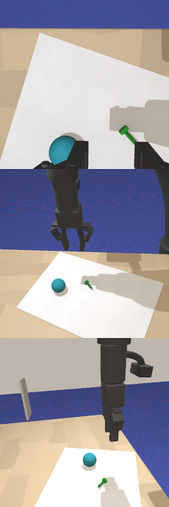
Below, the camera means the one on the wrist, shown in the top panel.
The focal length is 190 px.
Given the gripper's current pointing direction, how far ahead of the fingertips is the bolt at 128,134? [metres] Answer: 0.121 metres
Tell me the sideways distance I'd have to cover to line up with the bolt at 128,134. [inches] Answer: 1.3 inches right
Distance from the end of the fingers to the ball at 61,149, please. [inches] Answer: 4.6 inches
